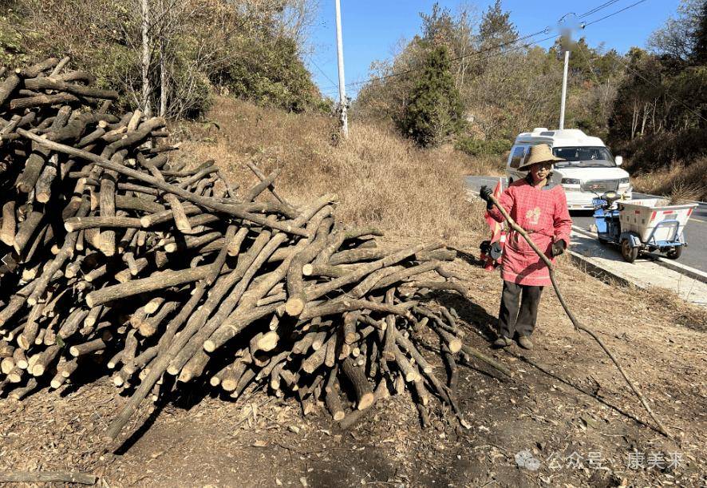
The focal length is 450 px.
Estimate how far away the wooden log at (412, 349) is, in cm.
325.6
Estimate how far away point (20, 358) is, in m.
3.228
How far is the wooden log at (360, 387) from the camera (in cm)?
292.4
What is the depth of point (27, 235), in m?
2.926
